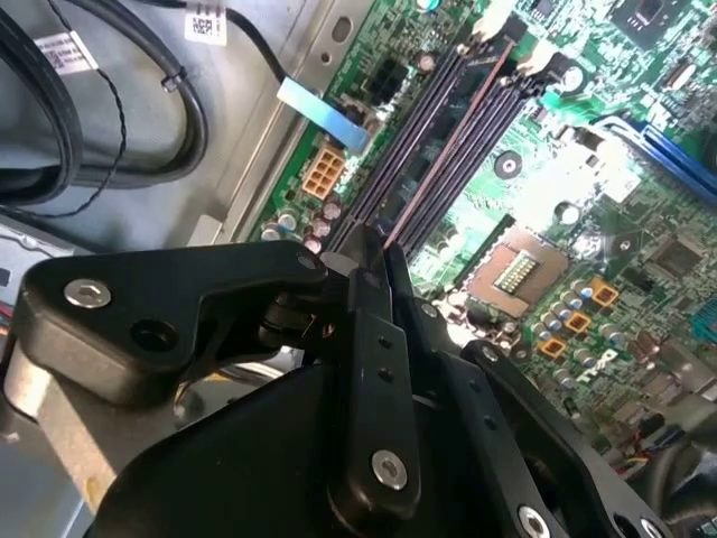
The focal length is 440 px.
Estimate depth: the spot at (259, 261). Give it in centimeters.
9.9 centimeters
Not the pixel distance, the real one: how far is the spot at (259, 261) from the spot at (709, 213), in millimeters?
216 millimeters
